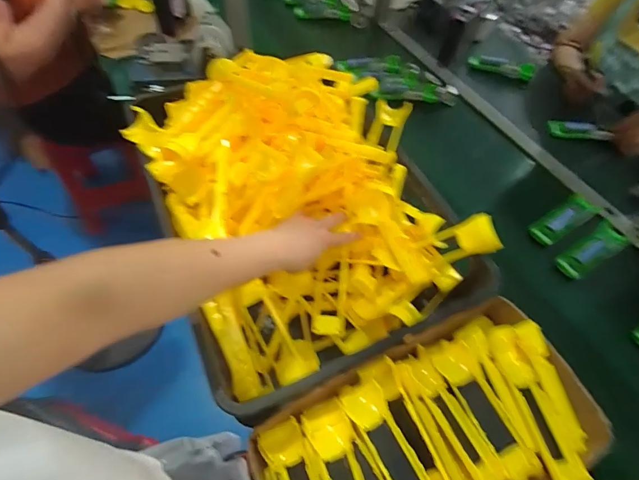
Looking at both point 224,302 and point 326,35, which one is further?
point 326,35

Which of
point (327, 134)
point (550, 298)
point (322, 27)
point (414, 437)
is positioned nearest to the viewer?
point (414, 437)

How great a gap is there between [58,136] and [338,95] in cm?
117.8

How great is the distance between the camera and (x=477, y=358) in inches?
19.90

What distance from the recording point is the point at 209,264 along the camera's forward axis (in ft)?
1.220

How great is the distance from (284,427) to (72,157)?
1726 millimetres

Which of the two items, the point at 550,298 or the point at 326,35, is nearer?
the point at 550,298

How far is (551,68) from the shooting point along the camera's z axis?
102.7cm

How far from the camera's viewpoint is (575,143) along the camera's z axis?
91.9cm

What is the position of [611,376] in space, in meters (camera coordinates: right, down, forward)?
(0.536, 0.251, 0.670)

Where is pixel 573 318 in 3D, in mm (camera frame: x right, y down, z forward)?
(491, 152, 706)

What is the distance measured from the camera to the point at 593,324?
2.276 ft

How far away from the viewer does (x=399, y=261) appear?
558mm

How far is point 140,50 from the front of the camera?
0.960 m

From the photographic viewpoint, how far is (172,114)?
0.607 m

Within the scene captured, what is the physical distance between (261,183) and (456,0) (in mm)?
958

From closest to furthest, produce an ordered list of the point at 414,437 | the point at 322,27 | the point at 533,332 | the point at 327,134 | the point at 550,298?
the point at 414,437
the point at 533,332
the point at 327,134
the point at 550,298
the point at 322,27

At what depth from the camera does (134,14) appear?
107.9 centimetres

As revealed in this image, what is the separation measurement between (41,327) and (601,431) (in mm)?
632

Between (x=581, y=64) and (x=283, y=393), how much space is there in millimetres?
1191

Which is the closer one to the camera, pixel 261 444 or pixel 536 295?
pixel 261 444

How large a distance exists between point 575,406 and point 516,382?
0.084 metres

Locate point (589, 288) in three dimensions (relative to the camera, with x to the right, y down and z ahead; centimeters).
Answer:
(52.4, 9.4, 71.1)
